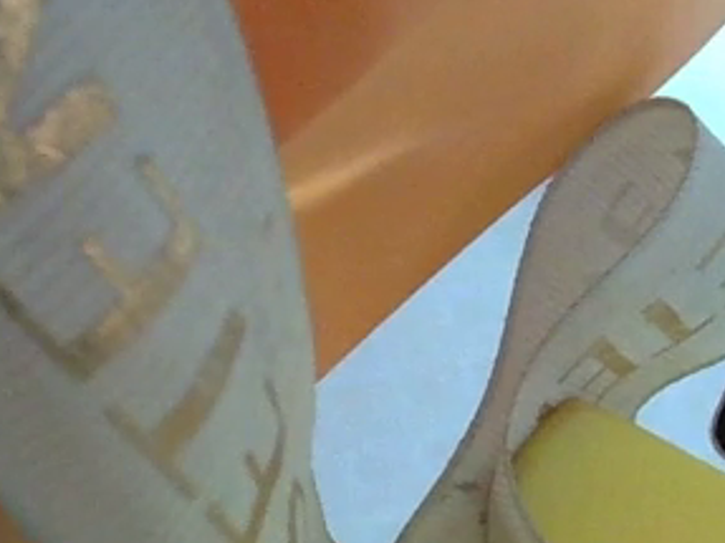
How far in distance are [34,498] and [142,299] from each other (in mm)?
13

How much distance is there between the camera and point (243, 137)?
65 millimetres

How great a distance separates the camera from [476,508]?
0.317 feet

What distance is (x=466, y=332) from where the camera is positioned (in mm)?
717

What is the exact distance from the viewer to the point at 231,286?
67 millimetres

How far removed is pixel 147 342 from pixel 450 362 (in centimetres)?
65.7

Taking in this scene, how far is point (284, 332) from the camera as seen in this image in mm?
75

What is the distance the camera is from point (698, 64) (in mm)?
599

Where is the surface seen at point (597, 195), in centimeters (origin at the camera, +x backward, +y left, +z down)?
(-11.1, -2.7, -0.8)

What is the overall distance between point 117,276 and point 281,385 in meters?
0.022

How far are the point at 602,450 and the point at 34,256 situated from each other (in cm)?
6.3

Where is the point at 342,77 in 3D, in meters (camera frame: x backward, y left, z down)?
(-0.094, 0.002, -0.018)

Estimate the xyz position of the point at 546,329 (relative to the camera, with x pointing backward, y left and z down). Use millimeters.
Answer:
(-105, -20, 6)

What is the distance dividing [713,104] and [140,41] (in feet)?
2.053

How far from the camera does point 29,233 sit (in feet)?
0.169

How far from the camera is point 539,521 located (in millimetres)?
94

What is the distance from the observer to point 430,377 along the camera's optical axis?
70.5 centimetres

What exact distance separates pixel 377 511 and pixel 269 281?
0.627 meters
